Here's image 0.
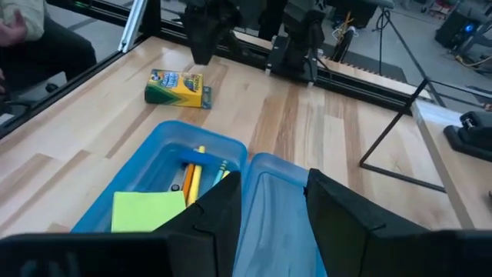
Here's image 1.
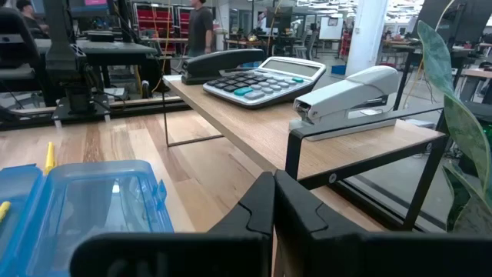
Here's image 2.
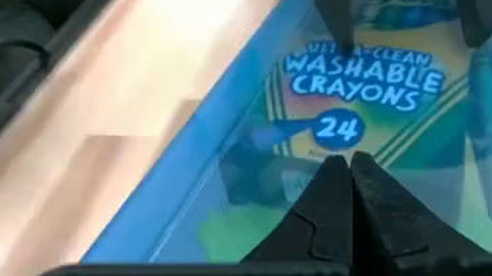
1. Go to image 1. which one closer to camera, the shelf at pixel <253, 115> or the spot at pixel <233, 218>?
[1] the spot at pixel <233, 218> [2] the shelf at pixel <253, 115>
1
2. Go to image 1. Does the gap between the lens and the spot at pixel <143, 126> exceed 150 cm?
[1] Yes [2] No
2
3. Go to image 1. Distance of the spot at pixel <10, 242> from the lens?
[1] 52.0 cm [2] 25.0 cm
2
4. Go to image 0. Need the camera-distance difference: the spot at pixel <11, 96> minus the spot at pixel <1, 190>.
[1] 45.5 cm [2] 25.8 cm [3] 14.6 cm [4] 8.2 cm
4
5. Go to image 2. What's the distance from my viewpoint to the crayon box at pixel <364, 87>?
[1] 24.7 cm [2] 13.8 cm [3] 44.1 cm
2
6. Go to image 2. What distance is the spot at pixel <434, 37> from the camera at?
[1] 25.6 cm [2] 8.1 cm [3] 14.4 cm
3
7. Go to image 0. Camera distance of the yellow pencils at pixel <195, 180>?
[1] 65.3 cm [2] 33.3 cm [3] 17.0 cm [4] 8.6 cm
2
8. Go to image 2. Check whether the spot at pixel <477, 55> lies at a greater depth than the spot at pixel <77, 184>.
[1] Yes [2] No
2
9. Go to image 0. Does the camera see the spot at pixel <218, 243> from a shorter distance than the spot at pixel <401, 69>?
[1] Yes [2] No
1
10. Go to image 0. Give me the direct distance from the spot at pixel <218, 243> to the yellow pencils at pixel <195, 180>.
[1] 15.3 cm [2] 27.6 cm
2
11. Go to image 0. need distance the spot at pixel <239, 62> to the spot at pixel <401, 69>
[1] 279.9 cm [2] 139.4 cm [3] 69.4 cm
1
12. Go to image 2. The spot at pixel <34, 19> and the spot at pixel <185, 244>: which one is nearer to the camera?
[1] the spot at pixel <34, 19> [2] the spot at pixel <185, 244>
2
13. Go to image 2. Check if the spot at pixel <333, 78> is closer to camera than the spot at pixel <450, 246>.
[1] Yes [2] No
2
